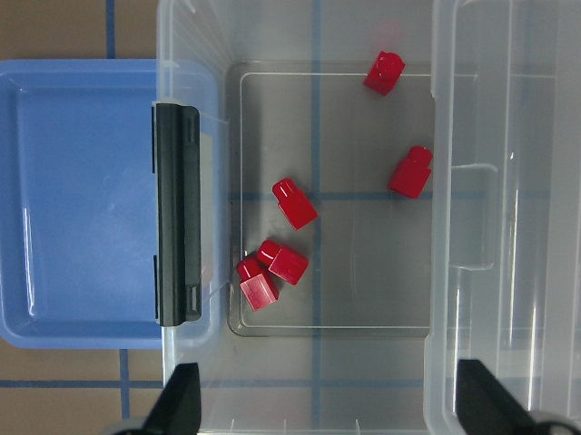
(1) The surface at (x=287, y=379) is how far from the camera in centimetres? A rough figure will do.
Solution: 53
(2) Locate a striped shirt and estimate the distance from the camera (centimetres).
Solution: can't see any striped shirt
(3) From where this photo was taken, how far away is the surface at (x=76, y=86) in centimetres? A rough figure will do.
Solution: 49
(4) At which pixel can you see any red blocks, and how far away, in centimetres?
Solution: (x=294, y=202), 47 cm
